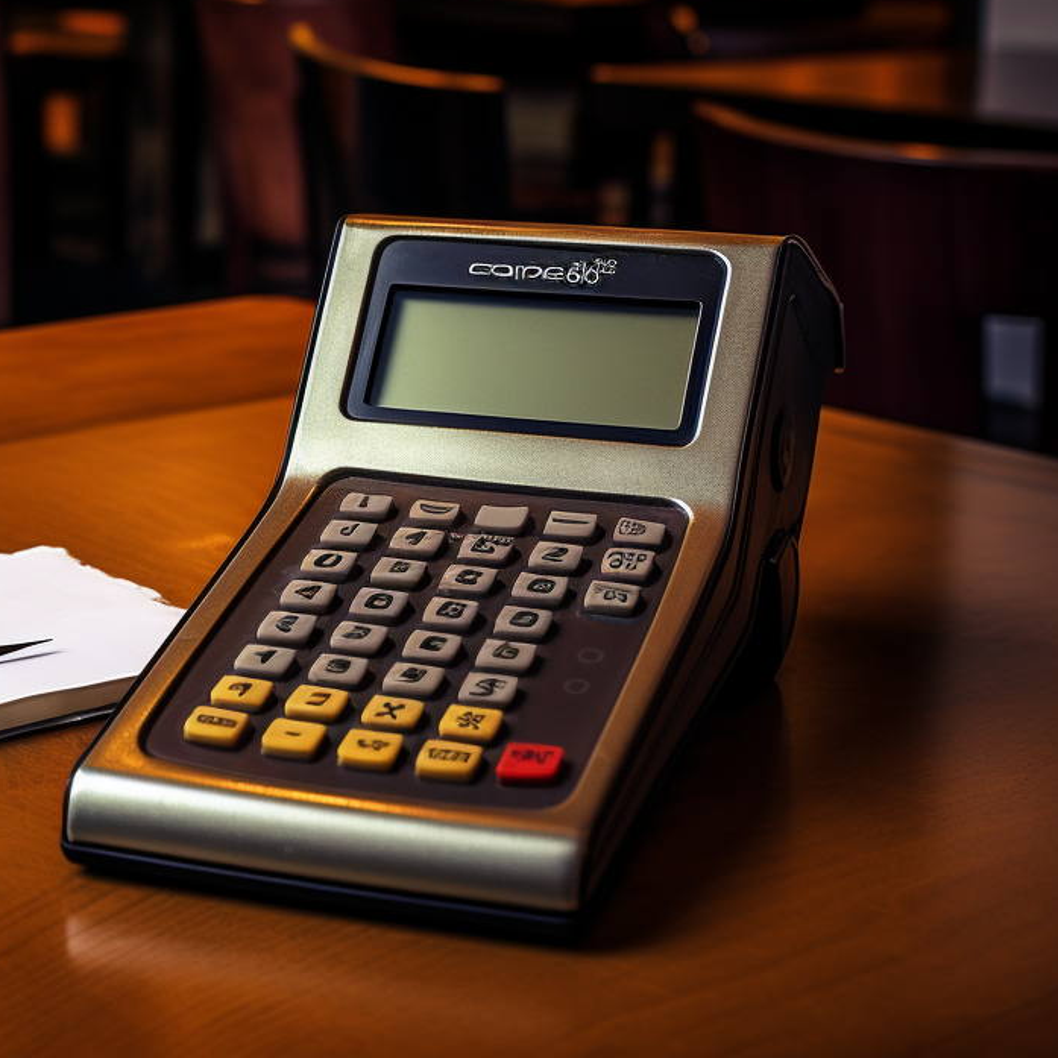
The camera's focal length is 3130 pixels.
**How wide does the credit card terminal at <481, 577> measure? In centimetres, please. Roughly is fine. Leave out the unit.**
11

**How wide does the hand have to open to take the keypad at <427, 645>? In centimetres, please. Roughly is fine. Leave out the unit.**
7

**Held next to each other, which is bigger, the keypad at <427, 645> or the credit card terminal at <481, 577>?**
credit card terminal

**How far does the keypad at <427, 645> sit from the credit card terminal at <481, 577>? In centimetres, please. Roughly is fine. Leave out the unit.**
3

